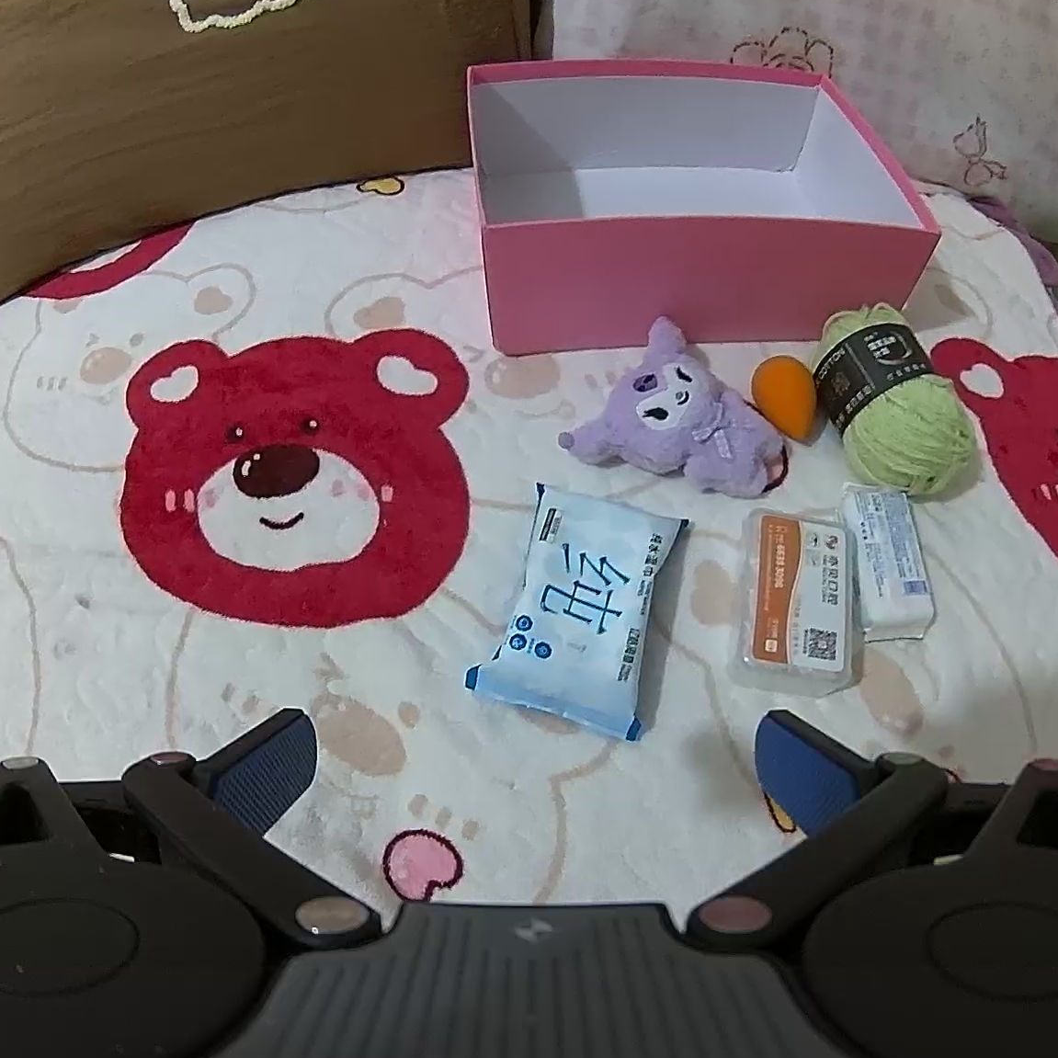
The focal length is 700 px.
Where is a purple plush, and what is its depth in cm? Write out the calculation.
Pixel: (667, 418)
Endpoints: (616, 384), (750, 496)
Span in pixels = sqrt((750 - 616)^2 + (496 - 384)^2) = 175 px
Actual span: about 10.2 cm
Depth = focal length * actual span / span in pixels = 700 * 10.2 / 175 = 40.8 cm
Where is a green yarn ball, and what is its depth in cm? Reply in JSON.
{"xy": [913, 438], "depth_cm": 33.9}
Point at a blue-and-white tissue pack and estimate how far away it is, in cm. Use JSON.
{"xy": [570, 650], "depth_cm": 33.5}
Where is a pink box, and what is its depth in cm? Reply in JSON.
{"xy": [764, 194], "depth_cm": 46.7}
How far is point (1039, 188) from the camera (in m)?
0.418
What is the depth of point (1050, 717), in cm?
31.9
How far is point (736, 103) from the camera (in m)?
0.425
